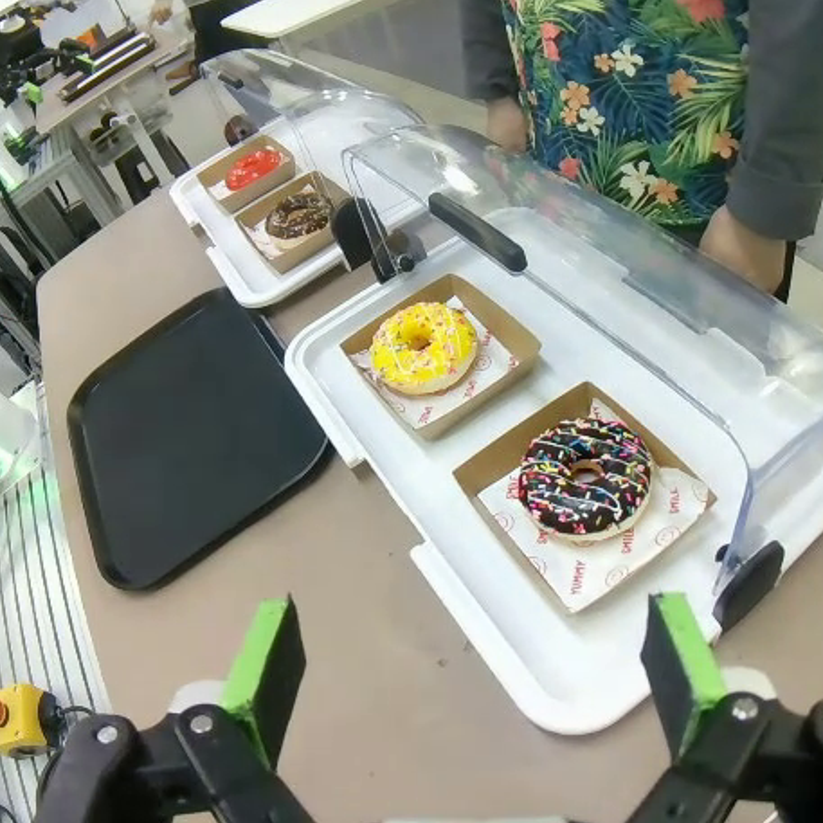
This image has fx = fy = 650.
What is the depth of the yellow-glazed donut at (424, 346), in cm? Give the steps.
Actual span ≈ 9.3 cm
Opposite edges: (371, 348), (476, 348)
Apparent span = 476 - 371 = 105 px
Depth = focal length × actual span / apparent span = 650 × 9.3 / 105 = 57.6 cm
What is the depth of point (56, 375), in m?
0.77
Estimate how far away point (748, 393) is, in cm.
29.2
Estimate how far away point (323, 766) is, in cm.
39.2
